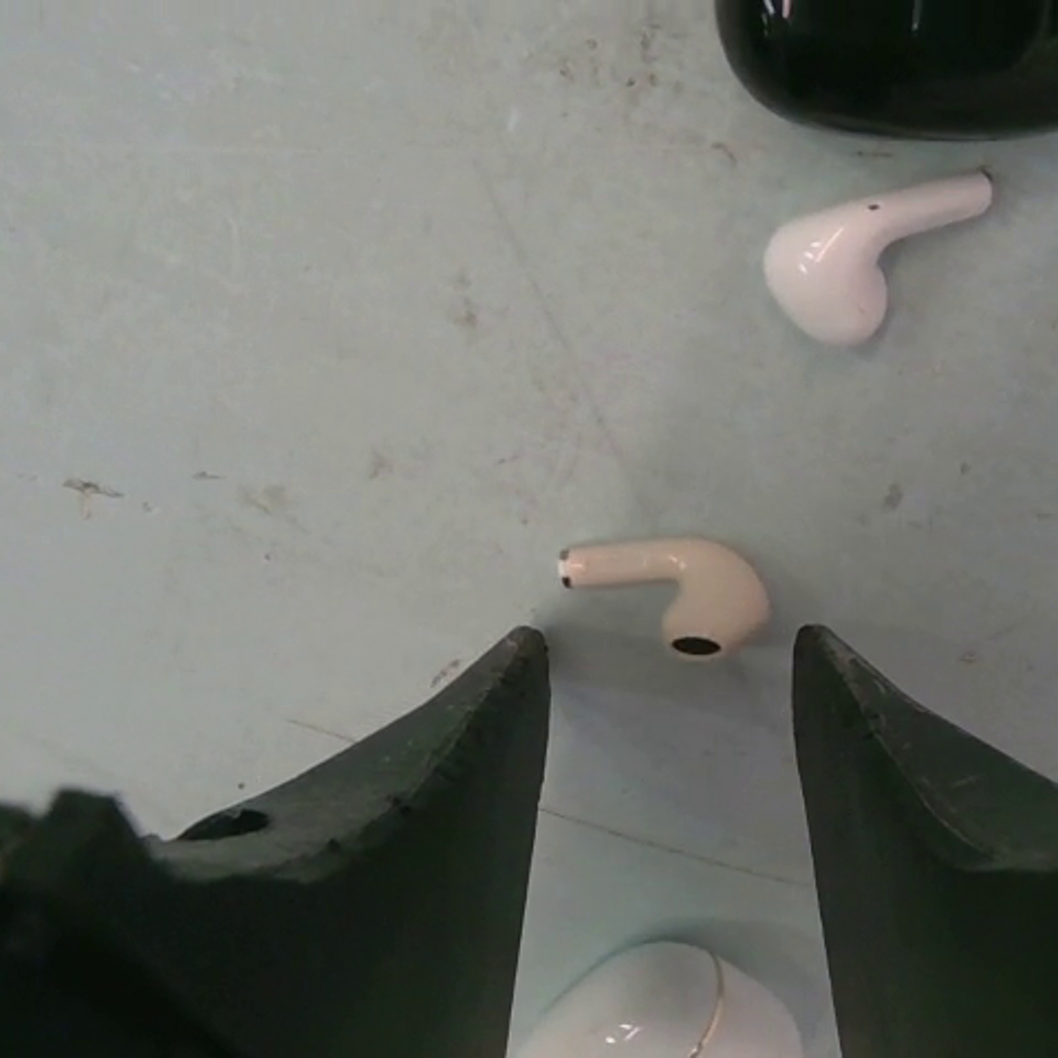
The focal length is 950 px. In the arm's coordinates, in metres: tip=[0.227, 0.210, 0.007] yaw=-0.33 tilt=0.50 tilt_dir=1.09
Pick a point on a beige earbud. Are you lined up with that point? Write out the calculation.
Beige earbud: pixel (717, 616)
Spot straight below the gripper: (664, 644)
Gap right in the picture ~ 0.008 m
Gap up in the picture ~ 0.006 m
Picture right, in the arm's axes = (cos(yaw), sin(yaw)) = (cos(-0.33), sin(-0.33)) = (0.946, -0.324)
Picture up, in the arm's axes = (-sin(yaw), cos(yaw)) = (0.324, 0.946)
Move = gap right * picture right + gap up * picture up = 0.008 * (0.946, -0.324) + 0.006 * (0.324, 0.946) = (0.010, 0.003) m
Target = tip + move = (0.227, 0.210) + (0.010, 0.003) = (0.237, 0.213) m
Length of the move = sqrt(0.010**2 + 0.003**2) = 0.010 m
Lined up (within 0.02 m)? 0.010 < 0.02, so yes
